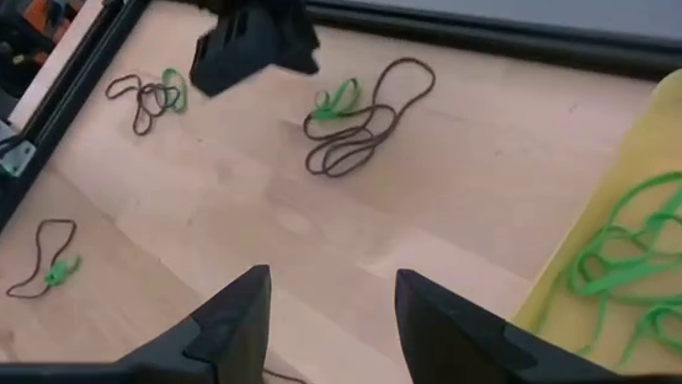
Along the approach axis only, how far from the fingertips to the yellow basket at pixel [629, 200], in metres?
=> 0.141 metres
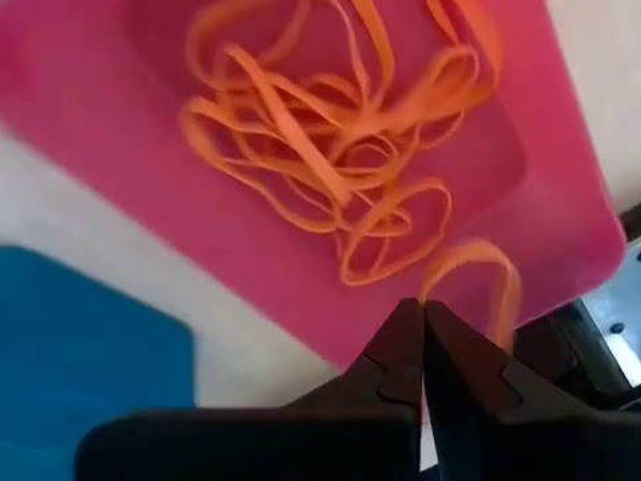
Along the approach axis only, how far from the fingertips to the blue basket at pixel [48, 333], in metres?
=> 0.061 metres
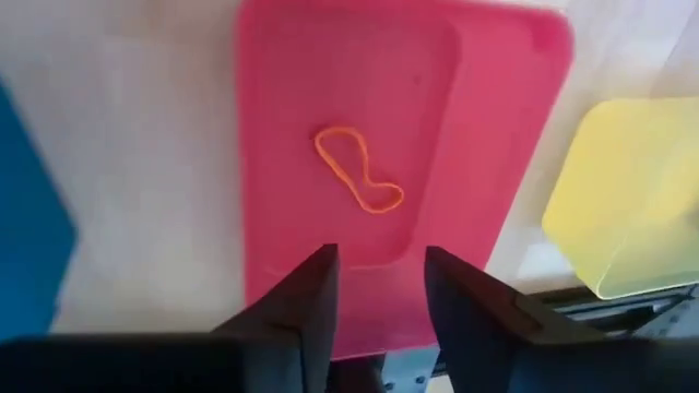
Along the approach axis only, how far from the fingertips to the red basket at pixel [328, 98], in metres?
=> 0.099 metres
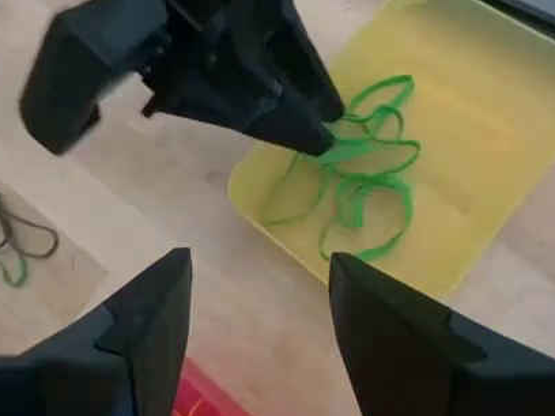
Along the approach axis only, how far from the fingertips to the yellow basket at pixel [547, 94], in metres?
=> 0.178 metres
